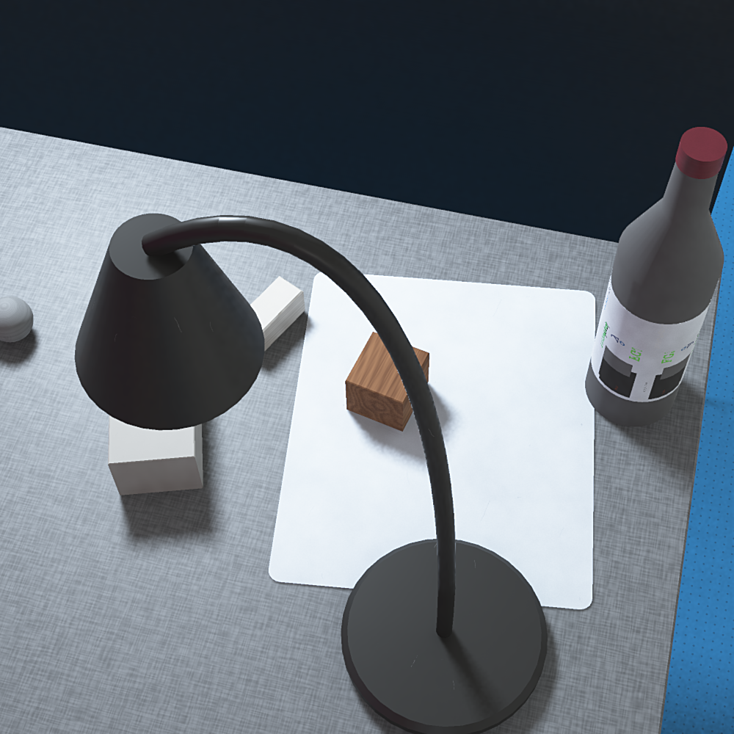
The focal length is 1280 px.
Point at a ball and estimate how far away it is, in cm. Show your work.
Location: (15, 318)
Edges: (16, 297), (16, 340)
Span in pixels = 340 - 297 = 43 px
Physical span ≈ 3.7 cm
Distance from the camera = focal length × physical span / span in pixels = 1280 × 3.7 / 43 = 110.1 cm
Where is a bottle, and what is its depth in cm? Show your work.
Location: (659, 291)
Edges: (615, 258), (713, 293)
Span in pixels = √((713 - 615)² + (293 - 258)²) = 104 px
Physical span ≈ 7.5 cm
Distance from the camera = focal length × physical span / span in pixels = 1280 × 7.5 / 104 = 92.3 cm
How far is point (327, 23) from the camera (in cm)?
138.1
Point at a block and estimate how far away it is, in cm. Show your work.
Location: (278, 308)
Edges: (259, 297), (288, 325)
Span in pixels = √((288 - 259)² + (325 - 297)²) = 40 px
Physical span ≈ 3.6 cm
Distance from the camera = focal length × physical span / span in pixels = 1280 × 3.6 / 40 = 115.2 cm
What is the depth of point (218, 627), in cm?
97.6
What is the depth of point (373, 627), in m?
0.954
